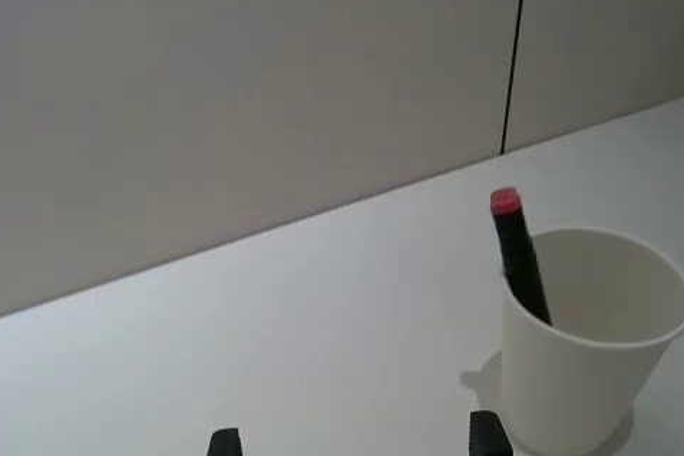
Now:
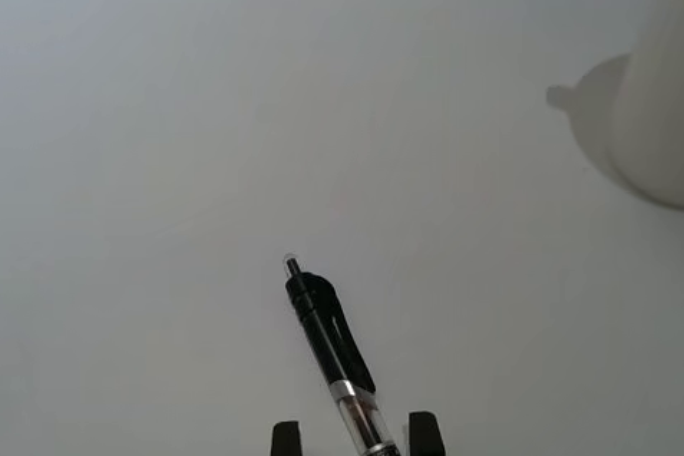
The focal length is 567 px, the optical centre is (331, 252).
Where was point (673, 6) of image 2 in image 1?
[506, 342]
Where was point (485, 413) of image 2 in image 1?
out of view
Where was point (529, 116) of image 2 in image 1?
[449, 393]
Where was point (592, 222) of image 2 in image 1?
out of view
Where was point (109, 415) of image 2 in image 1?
out of view
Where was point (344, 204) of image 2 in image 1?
out of view
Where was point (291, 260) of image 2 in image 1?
out of view
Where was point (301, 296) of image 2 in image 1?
out of view
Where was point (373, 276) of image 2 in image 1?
out of view
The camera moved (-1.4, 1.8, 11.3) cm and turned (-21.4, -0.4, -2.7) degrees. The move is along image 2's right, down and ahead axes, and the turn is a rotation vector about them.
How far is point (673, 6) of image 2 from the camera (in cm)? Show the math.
Same point in image 1: (506, 342)
Lens distortion: small
Without the rotation = (506, 342) rotated by (21.4, 0.4, 2.7) degrees = (512, 136)
Disparity in x = 512 - 673 = -161 px
Pixels from centre = 512 - 331 = 181 px
Depth = (focal length * move right - pixels from centre * move ahead) / disparity = (567 * (-1.4) - 181 * 11.3) / (-161) = (-793.8 - 2045.3) / (-161) = -2839.1 / (-161) = 17.6 cm
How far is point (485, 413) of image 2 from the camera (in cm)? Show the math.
Same point in image 1: out of view, so can't triangulate
Estimated depth ≈ 19.1 cm
